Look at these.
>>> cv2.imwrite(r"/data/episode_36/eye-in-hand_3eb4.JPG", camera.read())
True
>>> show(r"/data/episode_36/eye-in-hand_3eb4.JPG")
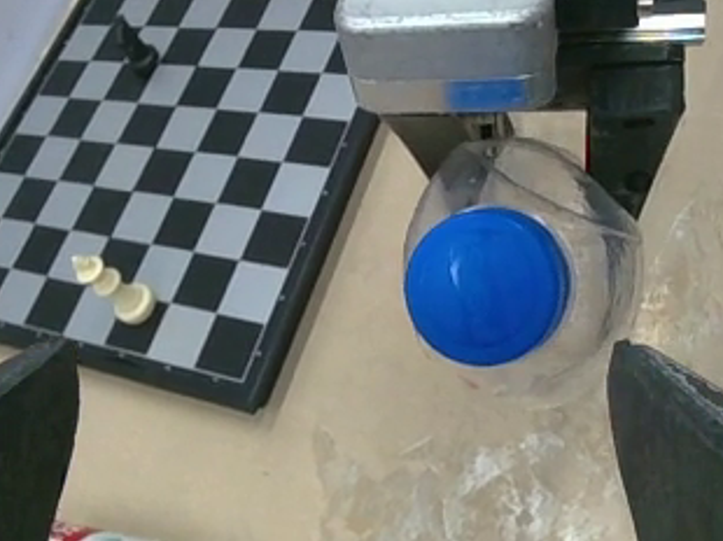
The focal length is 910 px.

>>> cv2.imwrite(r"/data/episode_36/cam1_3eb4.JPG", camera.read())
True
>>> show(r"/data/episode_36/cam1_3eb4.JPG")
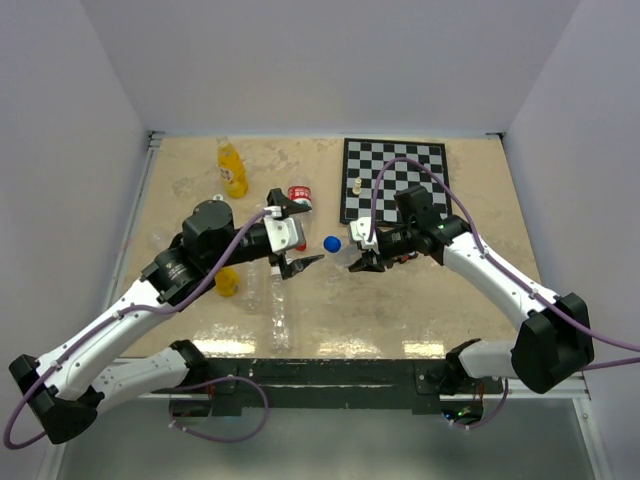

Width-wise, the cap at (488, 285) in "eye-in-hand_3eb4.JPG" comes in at 0.03 m.
